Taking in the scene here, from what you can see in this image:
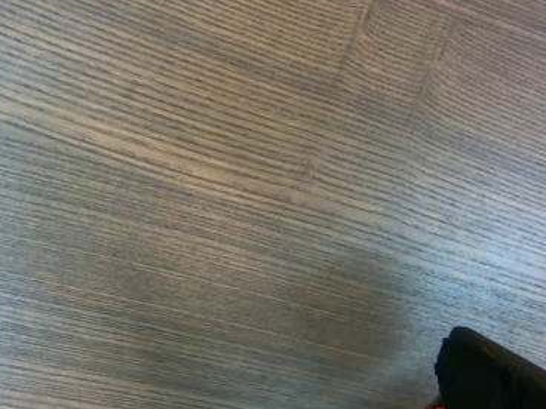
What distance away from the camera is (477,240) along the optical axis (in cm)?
22.9

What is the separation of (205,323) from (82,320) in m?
0.05

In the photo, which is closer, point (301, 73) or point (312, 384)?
point (301, 73)

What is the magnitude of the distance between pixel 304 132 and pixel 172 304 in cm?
8.8

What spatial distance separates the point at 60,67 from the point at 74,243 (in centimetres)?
6.7

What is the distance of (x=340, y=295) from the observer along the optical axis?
0.21 meters

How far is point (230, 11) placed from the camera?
0.593ft

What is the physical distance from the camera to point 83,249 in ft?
0.59

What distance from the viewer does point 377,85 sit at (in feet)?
0.67

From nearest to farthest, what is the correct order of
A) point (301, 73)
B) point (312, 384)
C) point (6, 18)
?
point (6, 18)
point (301, 73)
point (312, 384)

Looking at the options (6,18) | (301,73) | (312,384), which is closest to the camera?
(6,18)

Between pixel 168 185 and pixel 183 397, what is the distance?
0.09 metres

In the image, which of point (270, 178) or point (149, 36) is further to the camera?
point (270, 178)

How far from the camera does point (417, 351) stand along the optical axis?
0.23 metres

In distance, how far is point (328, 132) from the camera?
0.658 feet

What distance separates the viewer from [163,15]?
0.570 ft

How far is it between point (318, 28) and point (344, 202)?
0.07 meters

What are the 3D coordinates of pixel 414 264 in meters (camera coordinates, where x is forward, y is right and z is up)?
(0.222, 0.061, -0.026)

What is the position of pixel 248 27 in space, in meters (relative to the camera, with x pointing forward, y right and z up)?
(0.184, -0.010, 0.068)

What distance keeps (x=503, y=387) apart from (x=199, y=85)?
0.14 m

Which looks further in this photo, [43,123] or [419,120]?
[419,120]

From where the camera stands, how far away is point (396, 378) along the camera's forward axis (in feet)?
0.75

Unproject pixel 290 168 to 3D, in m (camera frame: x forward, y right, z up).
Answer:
(0.198, 0.006, 0.015)
